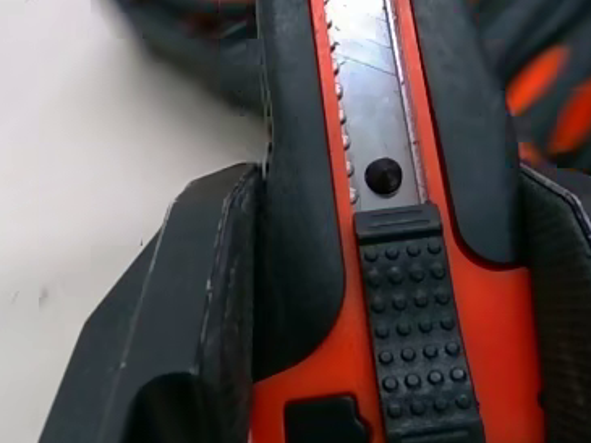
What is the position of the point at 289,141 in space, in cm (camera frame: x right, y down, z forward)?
(-0.1, -1.0, 8.2)

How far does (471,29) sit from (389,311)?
0.140 ft

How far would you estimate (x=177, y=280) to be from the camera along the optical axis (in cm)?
6.3

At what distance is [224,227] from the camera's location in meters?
0.067

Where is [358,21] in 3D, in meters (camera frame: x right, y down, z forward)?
(0.009, -0.028, 0.089)

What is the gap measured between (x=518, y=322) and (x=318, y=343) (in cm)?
2.4

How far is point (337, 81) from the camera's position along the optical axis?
8.5 cm

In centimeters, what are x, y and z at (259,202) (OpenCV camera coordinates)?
(-0.4, -0.2, 7.9)

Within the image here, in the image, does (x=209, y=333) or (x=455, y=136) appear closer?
(x=209, y=333)

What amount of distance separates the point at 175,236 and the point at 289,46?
3.6cm

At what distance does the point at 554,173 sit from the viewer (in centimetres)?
7.3

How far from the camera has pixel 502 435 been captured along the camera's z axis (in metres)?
0.069

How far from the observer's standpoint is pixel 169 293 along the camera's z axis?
62 mm

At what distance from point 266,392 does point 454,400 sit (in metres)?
0.021

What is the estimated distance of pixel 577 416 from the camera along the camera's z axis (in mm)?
62

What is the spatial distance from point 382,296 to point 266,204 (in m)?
0.018

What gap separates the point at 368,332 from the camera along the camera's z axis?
0.240 feet

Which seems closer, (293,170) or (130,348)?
(130,348)

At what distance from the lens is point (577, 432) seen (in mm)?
62

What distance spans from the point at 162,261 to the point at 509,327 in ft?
0.131

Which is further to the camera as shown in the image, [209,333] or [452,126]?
[452,126]
